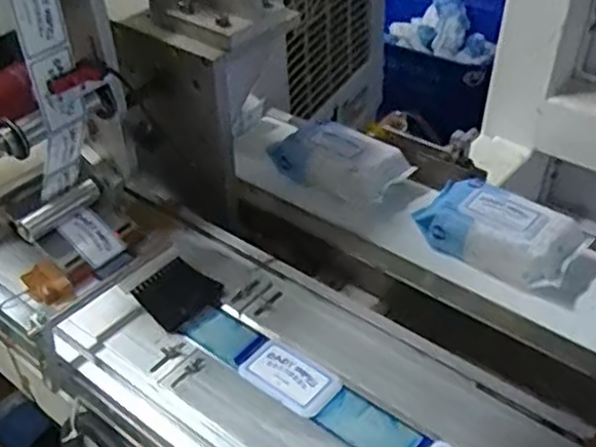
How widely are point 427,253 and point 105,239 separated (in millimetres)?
392

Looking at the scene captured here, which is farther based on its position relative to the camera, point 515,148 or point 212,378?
point 515,148

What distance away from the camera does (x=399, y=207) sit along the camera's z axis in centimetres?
94.3

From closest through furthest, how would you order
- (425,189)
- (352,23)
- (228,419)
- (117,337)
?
1. (228,419)
2. (117,337)
3. (425,189)
4. (352,23)

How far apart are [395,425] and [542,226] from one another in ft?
1.057

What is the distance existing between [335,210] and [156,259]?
10.57 inches

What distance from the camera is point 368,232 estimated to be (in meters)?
0.929

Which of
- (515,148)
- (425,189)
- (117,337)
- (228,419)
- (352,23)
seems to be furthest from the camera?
(352,23)

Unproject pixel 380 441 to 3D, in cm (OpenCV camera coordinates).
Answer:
(7.5, 20.0, 64.5)

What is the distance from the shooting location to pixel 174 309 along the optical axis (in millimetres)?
751

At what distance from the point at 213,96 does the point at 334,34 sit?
2.886 feet

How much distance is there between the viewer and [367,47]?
180.5 cm

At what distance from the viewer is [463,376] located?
70.4cm

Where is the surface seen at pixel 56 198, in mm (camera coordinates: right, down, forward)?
(-273, -28, 799)

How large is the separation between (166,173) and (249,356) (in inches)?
10.24

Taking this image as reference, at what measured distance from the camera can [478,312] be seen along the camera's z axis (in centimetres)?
87.9

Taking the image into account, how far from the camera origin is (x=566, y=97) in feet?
3.584

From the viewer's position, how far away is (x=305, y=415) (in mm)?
659

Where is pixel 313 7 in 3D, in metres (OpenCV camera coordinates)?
(0.031, -0.447, 1.499)

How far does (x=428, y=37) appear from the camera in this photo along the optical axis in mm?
2419

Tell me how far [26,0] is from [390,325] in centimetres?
46.4

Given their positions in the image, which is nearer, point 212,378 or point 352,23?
point 212,378

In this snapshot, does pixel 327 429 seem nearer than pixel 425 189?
Yes
